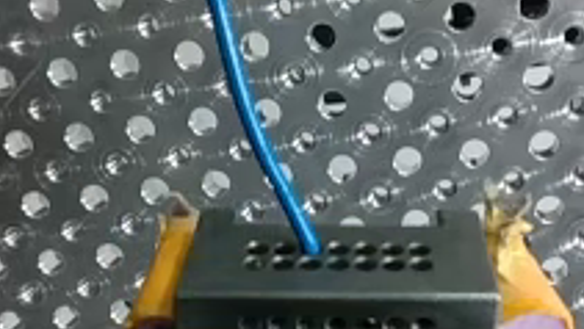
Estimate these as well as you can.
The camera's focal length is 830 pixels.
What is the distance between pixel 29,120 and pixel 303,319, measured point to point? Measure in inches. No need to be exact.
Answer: 7 in
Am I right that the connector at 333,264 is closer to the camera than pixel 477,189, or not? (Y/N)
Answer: Y
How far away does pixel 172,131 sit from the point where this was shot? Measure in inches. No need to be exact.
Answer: 10 in
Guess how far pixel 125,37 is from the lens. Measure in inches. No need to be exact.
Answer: 10 in
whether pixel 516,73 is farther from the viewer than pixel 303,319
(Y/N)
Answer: Y
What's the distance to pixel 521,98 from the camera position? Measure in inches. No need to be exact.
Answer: 10 in
